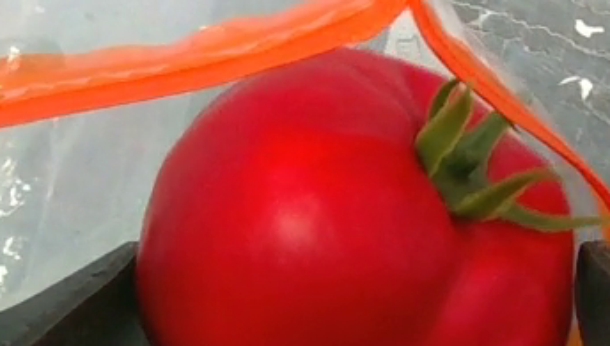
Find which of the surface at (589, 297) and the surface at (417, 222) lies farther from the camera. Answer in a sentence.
Of the surface at (589, 297) and the surface at (417, 222), the one with the larger depth is the surface at (589, 297).
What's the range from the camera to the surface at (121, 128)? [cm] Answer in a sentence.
The surface at (121, 128) sits 33.3 centimeters from the camera.
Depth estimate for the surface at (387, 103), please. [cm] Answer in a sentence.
The surface at (387, 103) has a depth from the camera of 12.3 centimeters.
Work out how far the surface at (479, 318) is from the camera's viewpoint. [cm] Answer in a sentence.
The distance between the lens and the surface at (479, 318) is 11.3 centimeters.
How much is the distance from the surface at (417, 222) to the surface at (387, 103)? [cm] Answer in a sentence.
Between the surface at (417, 222) and the surface at (387, 103), the distance is 2.3 centimeters.
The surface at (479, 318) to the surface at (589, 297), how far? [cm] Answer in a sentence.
The Euclidean distance from the surface at (479, 318) to the surface at (589, 297) measures 3.6 centimeters.
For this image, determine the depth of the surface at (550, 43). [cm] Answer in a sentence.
The z-distance from the camera to the surface at (550, 43) is 29.6 centimeters.
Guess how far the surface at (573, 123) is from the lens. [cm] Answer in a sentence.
The surface at (573, 123) has a depth from the camera of 28.4 centimeters.
